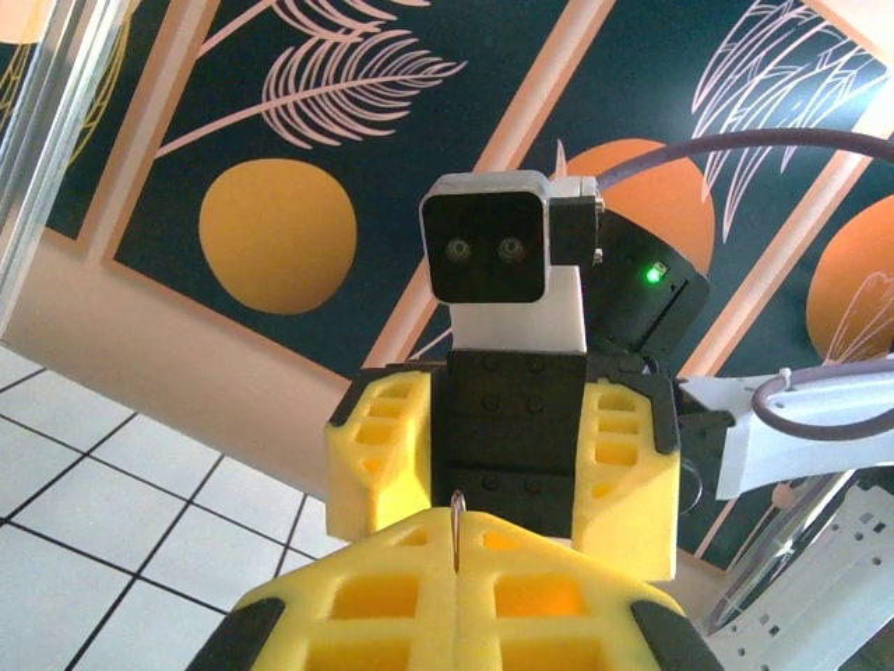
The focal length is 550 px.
**What's the actual width across the white tile at pixel 109,516? Use cm.**
9.5

**What is the distance between the camera and the white tile at pixel 109,516? Use cm.**
45.2

